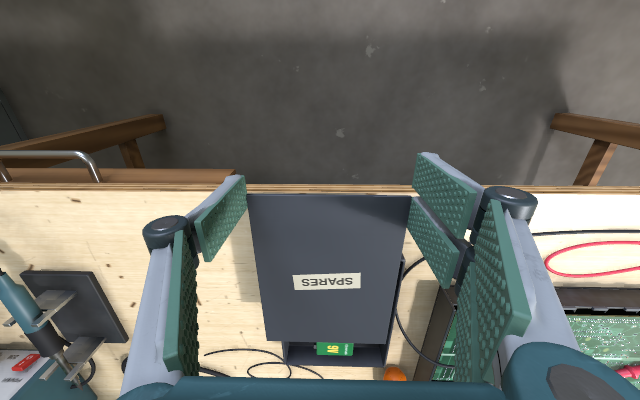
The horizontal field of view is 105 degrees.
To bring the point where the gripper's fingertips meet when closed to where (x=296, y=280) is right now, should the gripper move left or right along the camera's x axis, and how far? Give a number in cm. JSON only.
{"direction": "left", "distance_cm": 2.7}

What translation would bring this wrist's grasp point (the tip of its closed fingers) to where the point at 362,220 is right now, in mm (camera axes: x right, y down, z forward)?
(27, 17, 18)

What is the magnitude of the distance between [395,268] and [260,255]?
0.383ft

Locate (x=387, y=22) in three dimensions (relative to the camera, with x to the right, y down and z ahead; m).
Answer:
(0.216, -0.568, 0.790)

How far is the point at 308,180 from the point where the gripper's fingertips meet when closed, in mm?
873

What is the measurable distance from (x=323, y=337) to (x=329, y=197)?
0.160 metres

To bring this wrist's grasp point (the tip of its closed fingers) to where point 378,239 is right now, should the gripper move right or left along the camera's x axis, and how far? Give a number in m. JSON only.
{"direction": "right", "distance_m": 0.042}

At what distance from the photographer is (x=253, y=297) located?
0.959 ft

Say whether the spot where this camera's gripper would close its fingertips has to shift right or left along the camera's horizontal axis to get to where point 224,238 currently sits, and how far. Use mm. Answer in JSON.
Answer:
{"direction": "left", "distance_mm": 64}

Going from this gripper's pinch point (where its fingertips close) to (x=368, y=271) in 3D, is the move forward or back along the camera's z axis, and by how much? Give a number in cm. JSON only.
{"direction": "forward", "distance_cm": 4.0}

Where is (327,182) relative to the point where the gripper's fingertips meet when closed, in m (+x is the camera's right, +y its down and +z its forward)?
(0.026, -0.074, 0.869)

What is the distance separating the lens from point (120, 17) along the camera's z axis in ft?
2.638

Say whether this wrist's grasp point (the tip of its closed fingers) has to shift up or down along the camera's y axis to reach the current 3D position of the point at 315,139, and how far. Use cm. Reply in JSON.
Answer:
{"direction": "up", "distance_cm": 23.6}

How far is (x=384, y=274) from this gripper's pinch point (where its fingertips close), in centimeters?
9.2

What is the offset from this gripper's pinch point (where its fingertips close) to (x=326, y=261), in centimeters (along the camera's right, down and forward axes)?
(0.0, 5.3, 3.6)

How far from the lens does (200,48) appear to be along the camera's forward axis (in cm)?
83.7

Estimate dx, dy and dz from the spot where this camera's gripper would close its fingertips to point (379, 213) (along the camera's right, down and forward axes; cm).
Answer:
(4.0, 1.1, 1.5)

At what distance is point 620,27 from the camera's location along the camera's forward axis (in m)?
0.779

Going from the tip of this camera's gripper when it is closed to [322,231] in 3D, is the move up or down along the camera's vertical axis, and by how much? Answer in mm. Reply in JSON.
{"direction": "down", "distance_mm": 26}

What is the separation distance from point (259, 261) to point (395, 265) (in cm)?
11.7
